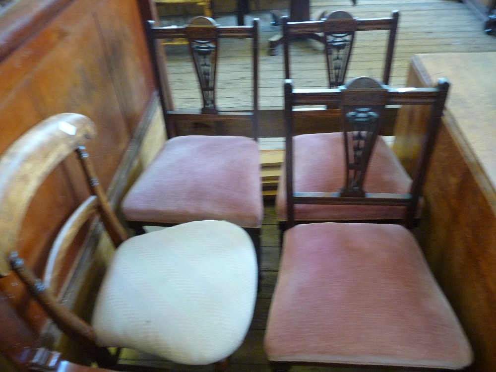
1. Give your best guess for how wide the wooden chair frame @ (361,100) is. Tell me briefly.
Around 0.39 metres, I'd say.
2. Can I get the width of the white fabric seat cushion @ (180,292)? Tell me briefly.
Roughly 0.42 metres.
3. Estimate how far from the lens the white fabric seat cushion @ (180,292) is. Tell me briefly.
Roughly 1.28 metres.
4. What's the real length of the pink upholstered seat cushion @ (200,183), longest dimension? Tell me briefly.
0.40 metres, roughly.
